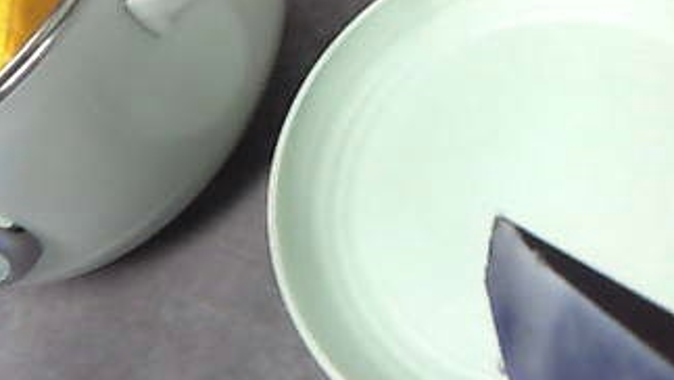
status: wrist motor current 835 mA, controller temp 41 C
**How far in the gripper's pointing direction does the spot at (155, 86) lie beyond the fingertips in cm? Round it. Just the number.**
21

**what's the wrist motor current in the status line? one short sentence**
The wrist motor current is 835 mA.

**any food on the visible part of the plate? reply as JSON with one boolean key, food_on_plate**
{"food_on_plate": false}

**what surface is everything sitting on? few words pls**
A grey, slightly mottled surface

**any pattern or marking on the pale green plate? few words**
Faint concentric rings

